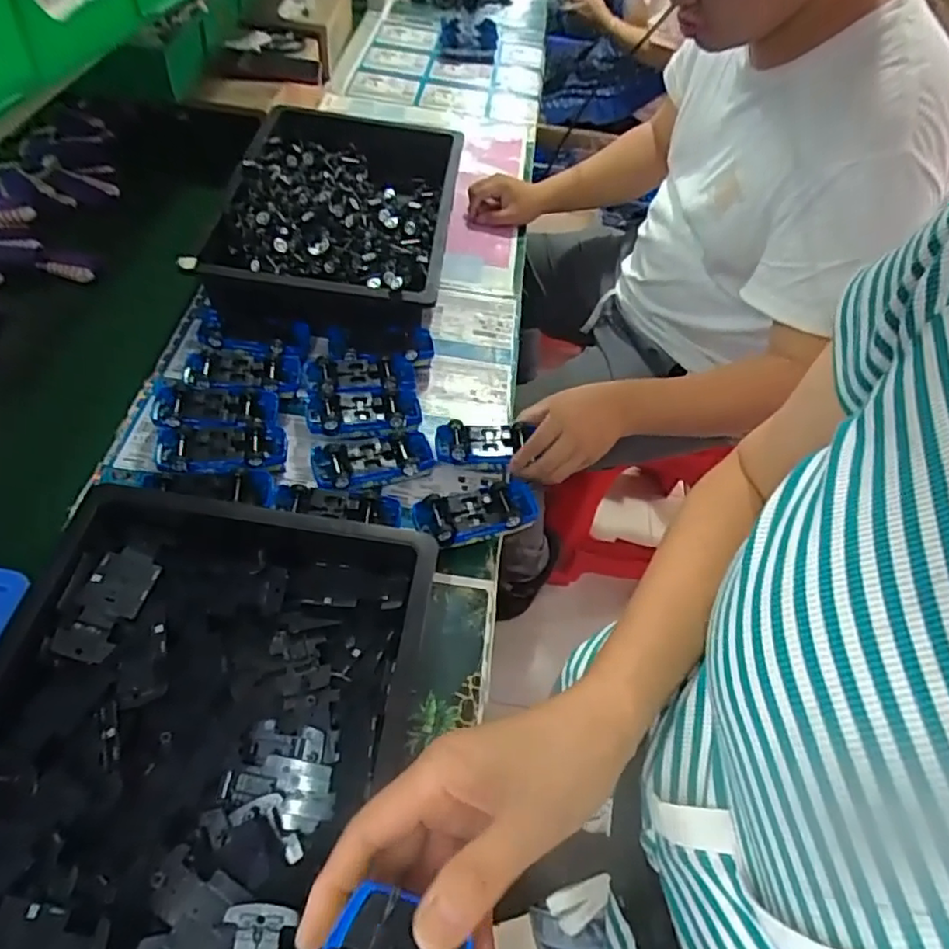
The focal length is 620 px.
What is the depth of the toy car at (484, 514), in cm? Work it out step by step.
Edges: (414, 528), (537, 496)
Physical size ≈ 13.4 cm
Apparent size = √((537 - 414)² + (528 - 496)²) = 127 px
Distance = focal length · physical size / apparent size = 620 · 13.4 / 127 = 65.4 cm
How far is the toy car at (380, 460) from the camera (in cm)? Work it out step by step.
Edges: (311, 470), (433, 453)
Physical size ≈ 13.8 cm
Apparent size = √((433 - 311)² + (470 - 453)²) = 123 px
Distance = focal length · physical size / apparent size = 620 · 13.8 / 123 = 69.6 cm
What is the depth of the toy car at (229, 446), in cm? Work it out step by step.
Edges: (155, 451), (287, 449)
Physical size ≈ 14.2 cm
Apparent size = √((287 - 155)² + (451 - 449)²) = 132 px
Distance = focal length · physical size / apparent size = 620 · 14.2 / 132 = 66.7 cm
